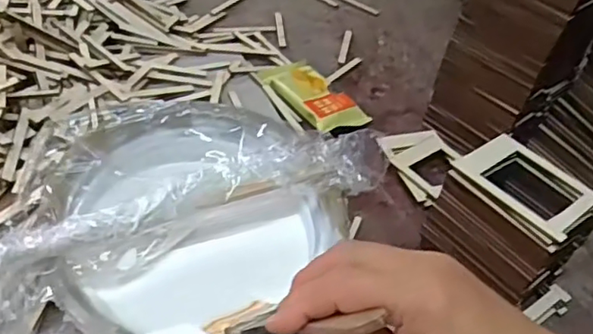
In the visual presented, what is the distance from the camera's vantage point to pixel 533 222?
413mm

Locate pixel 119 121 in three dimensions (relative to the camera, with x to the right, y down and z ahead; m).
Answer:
(-0.125, -0.032, 0.420)

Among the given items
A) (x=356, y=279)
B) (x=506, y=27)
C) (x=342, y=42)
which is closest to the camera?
(x=356, y=279)

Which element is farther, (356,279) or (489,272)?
(489,272)

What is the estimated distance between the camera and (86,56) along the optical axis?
584 millimetres

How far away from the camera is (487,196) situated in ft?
1.412

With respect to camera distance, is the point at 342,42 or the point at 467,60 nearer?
the point at 467,60

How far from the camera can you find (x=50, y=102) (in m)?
0.504

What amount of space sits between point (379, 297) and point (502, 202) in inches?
7.59

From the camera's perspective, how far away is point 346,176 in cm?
41.3

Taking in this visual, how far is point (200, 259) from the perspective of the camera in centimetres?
40.3

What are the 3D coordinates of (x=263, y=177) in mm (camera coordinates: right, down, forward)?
(-22, 7, 399)

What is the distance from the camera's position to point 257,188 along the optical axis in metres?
0.397

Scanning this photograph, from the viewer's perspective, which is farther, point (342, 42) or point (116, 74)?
point (342, 42)

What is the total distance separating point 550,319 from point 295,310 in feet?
0.968

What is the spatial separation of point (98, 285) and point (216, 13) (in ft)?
1.549

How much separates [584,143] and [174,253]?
43.8cm

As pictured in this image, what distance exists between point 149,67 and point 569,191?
40.7 cm

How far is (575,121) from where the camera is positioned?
2.025ft

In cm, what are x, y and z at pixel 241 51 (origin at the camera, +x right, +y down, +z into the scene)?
(-6.3, -13.3, 68.8)

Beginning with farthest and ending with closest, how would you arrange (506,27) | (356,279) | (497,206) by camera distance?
(506,27) → (497,206) → (356,279)

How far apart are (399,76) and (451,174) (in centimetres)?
29.2

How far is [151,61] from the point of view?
624 mm
